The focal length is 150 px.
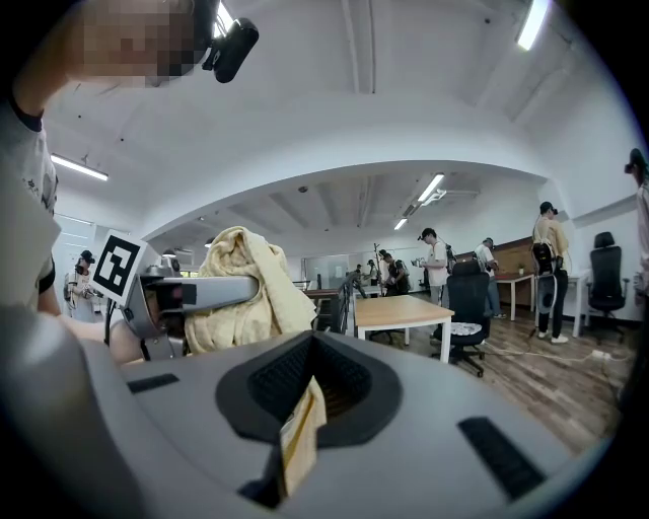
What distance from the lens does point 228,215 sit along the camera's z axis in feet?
13.899

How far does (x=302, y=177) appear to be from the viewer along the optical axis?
1.349 m

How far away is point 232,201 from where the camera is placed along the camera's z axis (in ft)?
5.198

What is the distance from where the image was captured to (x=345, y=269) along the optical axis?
5982 mm

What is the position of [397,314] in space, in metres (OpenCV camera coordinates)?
(0.627, 0.452, 1.138)

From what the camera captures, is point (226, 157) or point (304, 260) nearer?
point (226, 157)

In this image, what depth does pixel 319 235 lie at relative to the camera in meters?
6.293

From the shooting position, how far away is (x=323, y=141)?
1.308 m

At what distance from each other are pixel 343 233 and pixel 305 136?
4907 millimetres

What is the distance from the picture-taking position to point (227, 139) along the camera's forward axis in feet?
5.399

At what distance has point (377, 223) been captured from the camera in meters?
5.888

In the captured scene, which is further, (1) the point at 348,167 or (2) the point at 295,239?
(2) the point at 295,239

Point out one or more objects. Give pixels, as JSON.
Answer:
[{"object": "thin yellowish strip", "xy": [301, 426]}]

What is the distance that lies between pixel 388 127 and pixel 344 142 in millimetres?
509

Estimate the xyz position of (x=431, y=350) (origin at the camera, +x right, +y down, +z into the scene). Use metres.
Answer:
(1.362, 1.113, 1.474)

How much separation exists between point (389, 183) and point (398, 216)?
88.13 inches

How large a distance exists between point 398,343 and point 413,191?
12.673 ft

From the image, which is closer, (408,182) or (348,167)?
(348,167)
